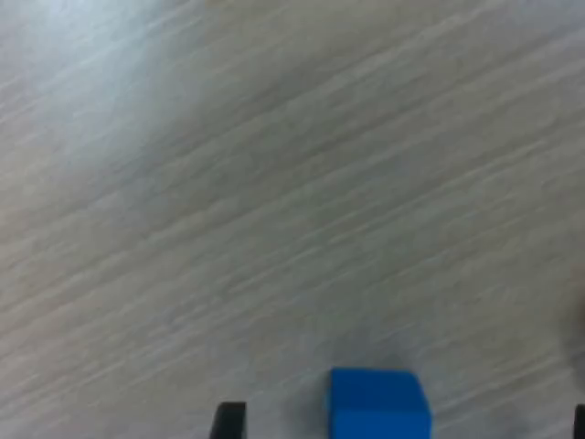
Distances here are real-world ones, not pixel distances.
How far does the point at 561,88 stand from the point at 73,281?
152 mm

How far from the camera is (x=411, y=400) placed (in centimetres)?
15.3

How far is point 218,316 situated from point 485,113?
0.322 ft

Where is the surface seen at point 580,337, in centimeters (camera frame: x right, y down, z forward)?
(8.6, 3.5, 16.7)

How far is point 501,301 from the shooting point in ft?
0.546

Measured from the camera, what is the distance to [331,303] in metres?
0.169

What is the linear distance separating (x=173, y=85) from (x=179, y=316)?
69mm

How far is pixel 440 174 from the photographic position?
161mm

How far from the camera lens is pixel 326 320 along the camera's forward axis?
0.170 meters

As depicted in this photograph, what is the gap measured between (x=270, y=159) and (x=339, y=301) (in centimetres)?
4.8

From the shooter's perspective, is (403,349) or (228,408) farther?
(403,349)

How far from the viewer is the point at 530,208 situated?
162 millimetres

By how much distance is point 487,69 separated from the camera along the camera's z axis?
0.512 feet

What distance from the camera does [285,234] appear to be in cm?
16.6

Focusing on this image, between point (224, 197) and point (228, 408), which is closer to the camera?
point (228, 408)

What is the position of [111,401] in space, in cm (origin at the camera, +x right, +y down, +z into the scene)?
(-5.7, 5.7, 17.8)

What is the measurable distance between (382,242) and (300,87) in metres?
0.051

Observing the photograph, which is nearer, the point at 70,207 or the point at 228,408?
the point at 228,408

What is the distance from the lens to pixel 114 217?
0.168 m

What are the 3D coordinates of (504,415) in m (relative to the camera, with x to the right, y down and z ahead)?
(0.065, 0.059, 0.172)
